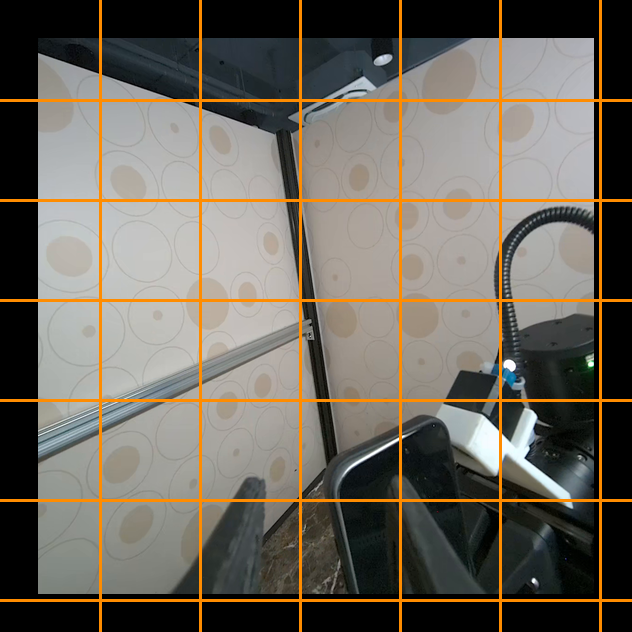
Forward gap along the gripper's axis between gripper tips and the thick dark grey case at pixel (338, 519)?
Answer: Approximately 0.024 metres.
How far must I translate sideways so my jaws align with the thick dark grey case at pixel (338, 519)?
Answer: 0.007 metres to the right.
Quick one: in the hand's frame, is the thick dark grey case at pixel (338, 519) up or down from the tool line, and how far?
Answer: Approximately 0.050 metres down.
